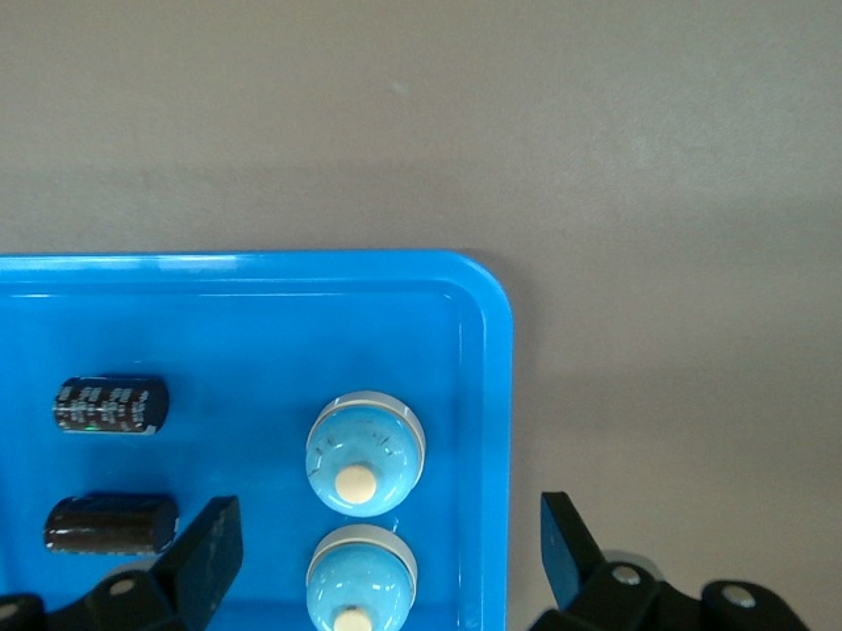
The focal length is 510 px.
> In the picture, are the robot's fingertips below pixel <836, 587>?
No.
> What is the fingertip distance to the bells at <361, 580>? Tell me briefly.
The bells at <361, 580> is 13.4 cm away.
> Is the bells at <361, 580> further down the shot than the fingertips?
Yes.
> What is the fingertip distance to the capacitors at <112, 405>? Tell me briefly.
The capacitors at <112, 405> is 17.5 cm away.
